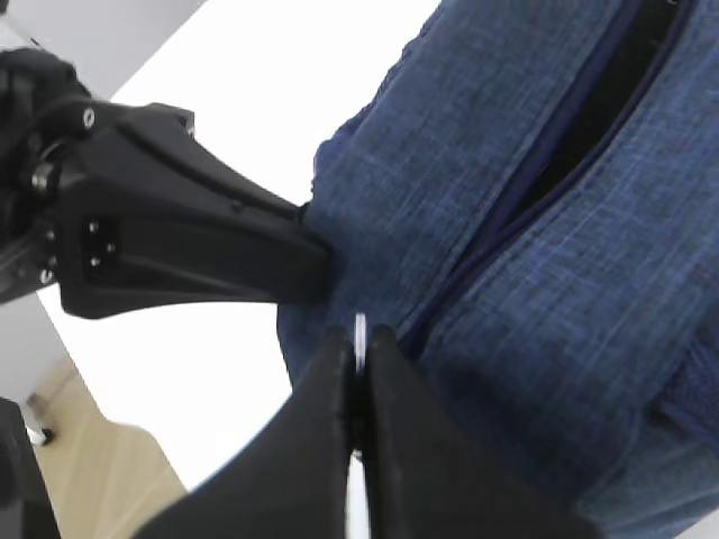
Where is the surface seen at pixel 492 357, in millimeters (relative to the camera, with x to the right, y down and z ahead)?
(30, 25, 129)

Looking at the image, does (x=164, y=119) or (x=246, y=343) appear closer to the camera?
(x=164, y=119)

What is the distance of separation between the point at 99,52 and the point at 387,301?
1276 millimetres

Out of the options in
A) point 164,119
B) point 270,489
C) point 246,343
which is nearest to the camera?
point 270,489

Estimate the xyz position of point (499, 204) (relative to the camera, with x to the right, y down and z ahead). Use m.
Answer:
(0.036, -0.012, 0.144)

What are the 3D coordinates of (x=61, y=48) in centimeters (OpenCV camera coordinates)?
(-62.6, -41.7, 115.7)

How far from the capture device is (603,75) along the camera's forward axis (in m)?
0.15

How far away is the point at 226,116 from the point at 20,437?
37.3 centimetres

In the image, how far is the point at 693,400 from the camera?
115mm

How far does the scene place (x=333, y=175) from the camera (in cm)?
15.9

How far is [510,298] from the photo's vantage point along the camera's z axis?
0.13 m

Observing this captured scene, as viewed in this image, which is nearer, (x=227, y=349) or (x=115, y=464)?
(x=227, y=349)

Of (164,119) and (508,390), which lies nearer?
(508,390)

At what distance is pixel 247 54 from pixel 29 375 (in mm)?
1425

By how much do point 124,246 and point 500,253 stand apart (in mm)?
105

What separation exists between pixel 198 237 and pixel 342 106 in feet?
1.30

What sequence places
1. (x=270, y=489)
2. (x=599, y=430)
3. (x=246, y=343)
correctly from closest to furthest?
1. (x=270, y=489)
2. (x=599, y=430)
3. (x=246, y=343)

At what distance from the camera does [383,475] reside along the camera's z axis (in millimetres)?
70

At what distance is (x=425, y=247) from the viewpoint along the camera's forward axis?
143 millimetres

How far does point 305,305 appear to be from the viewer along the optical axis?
0.17 m

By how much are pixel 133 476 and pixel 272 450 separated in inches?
58.66

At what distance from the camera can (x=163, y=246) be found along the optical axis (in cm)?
15.7

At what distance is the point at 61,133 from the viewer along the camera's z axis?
158mm
